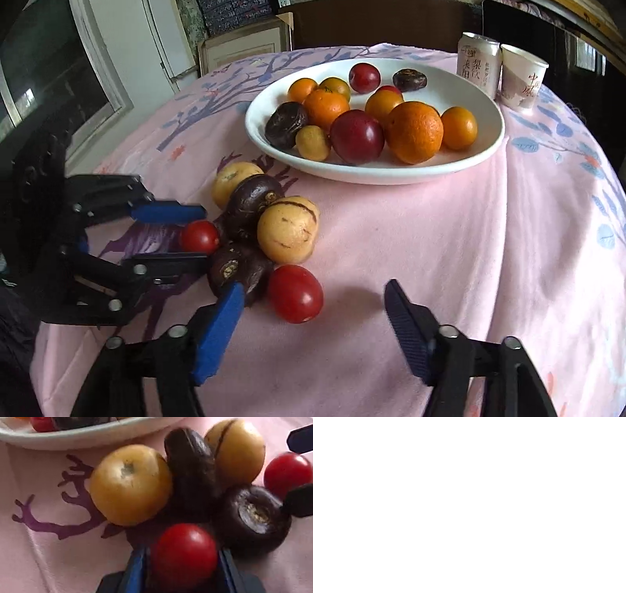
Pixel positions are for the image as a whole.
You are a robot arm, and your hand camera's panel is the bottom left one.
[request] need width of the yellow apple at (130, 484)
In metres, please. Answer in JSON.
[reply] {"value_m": 0.041}
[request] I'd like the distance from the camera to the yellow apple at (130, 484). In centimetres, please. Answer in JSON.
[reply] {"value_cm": 12.1}
